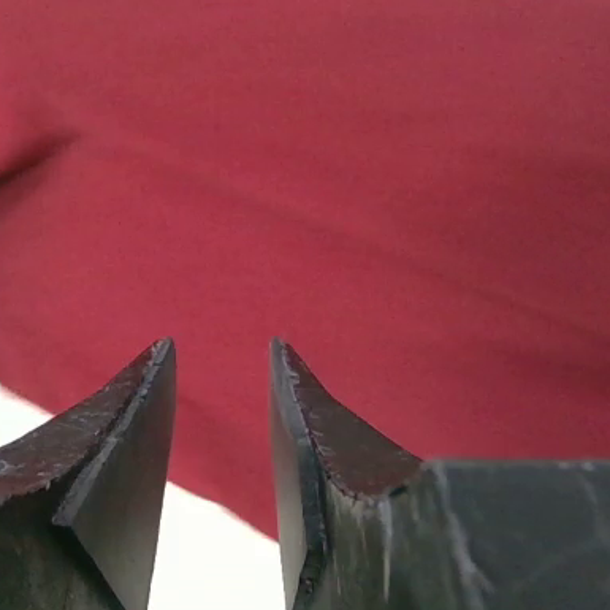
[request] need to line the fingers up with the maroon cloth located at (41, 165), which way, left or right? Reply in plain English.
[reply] I'm going with left.
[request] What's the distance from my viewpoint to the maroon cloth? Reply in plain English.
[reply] Roughly 0.301 m.
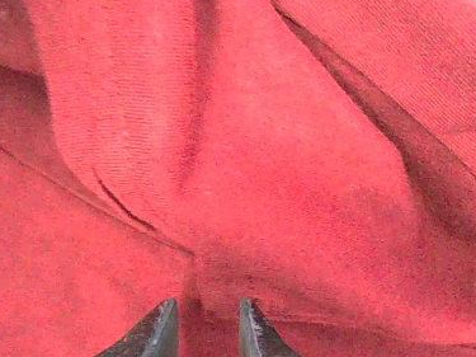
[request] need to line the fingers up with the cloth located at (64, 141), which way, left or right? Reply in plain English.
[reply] I'm going with left.
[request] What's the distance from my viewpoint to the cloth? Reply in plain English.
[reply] Roughly 0.127 m.
